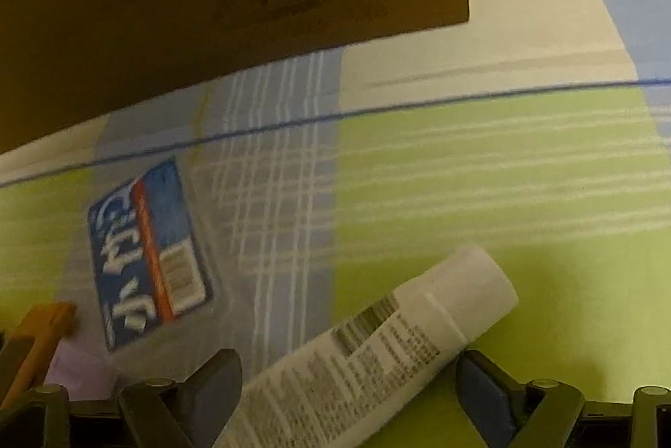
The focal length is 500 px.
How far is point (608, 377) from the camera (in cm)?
15.1
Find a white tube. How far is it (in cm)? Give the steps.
Position in the image: (329, 394)
Endpoints: (330, 330), (390, 418)
Size in pixels = √((390 - 330)² + (418 - 330)²) = 107 px
Actual size ≈ 3.1 cm
Depth = focal length × actual size / size in pixels = 500 × 3.1 / 107 = 14.5 cm
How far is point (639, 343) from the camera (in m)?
0.153
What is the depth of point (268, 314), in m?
0.192
